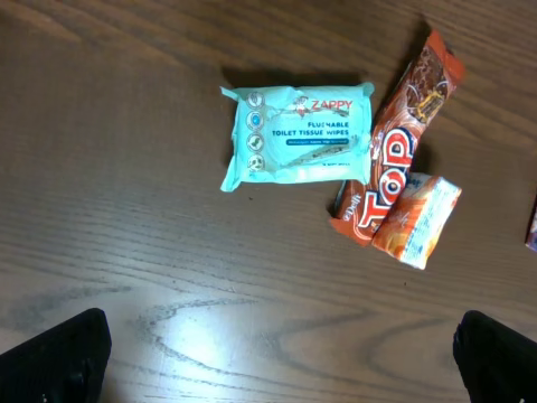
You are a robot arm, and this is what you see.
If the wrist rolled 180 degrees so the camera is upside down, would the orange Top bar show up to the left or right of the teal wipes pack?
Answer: left
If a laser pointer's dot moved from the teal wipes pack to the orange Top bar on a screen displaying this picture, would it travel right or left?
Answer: right
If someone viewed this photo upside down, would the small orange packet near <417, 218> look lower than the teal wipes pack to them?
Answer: no
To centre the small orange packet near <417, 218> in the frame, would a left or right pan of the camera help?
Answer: right
